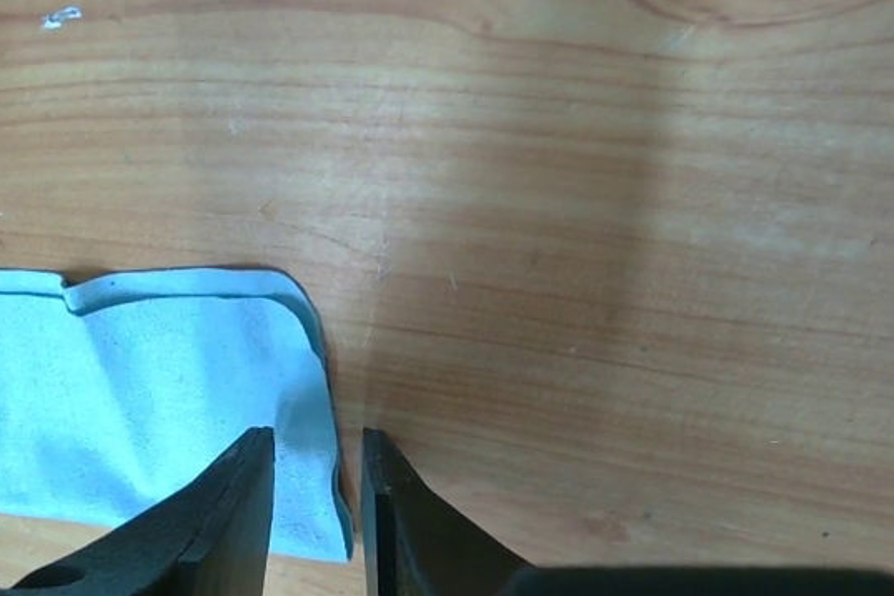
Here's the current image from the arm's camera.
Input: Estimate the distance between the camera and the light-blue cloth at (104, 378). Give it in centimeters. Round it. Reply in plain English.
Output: Along the camera's viewing axis, the light-blue cloth is 17 cm out.
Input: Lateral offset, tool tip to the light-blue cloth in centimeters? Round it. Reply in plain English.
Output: The lateral shift required before the jaws line up with the light-blue cloth is 5 cm left.
